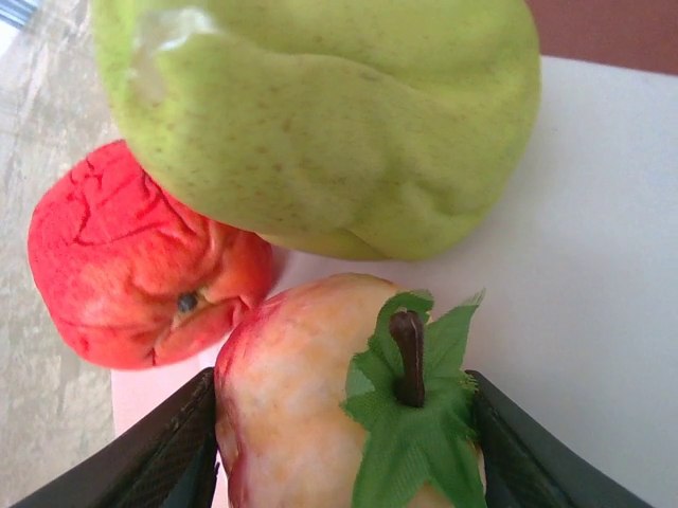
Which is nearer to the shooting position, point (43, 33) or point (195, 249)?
point (195, 249)

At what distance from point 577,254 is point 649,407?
0.110 ft

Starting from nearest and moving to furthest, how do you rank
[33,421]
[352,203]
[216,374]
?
[352,203] → [216,374] → [33,421]

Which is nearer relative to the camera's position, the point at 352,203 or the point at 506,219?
the point at 352,203

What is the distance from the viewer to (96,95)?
217mm

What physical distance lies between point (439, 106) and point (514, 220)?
0.165ft

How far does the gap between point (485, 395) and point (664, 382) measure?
3.8 centimetres

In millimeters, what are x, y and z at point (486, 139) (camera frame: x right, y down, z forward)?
(25, -18, 68)

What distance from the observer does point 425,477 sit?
2.49 inches

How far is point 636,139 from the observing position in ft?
0.290

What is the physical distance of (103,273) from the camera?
9.1cm

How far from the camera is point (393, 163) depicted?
60 mm

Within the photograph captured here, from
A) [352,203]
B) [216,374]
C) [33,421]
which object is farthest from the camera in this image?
[33,421]

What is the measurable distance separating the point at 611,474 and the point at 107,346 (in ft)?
0.375

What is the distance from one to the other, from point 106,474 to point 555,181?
103mm

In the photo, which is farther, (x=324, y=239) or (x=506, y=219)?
(x=506, y=219)

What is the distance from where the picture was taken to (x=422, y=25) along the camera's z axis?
58 millimetres

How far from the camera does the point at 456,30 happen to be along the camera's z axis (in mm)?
62

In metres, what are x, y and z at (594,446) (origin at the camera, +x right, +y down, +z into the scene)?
(0.055, 0.041, 0.088)

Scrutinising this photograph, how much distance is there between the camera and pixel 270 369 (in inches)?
2.89

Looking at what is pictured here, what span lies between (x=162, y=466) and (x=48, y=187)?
22.9 centimetres

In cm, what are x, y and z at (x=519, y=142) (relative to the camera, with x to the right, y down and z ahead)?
(3.3, -2.0, 7.4)

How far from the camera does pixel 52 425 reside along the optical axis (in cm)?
20.8
